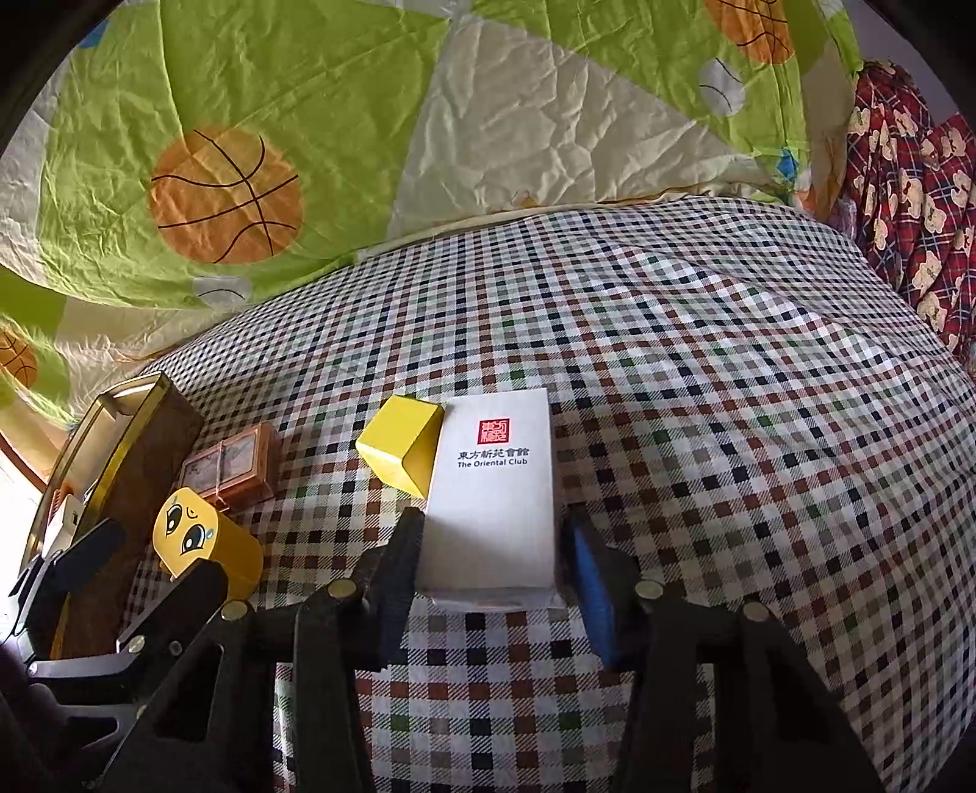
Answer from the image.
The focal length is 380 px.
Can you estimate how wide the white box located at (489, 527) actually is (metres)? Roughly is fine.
0.04m
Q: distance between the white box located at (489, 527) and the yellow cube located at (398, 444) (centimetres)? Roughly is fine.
5cm
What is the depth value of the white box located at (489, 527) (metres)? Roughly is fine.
0.10m
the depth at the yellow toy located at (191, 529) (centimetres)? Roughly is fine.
12cm
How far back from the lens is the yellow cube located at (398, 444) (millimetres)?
131mm
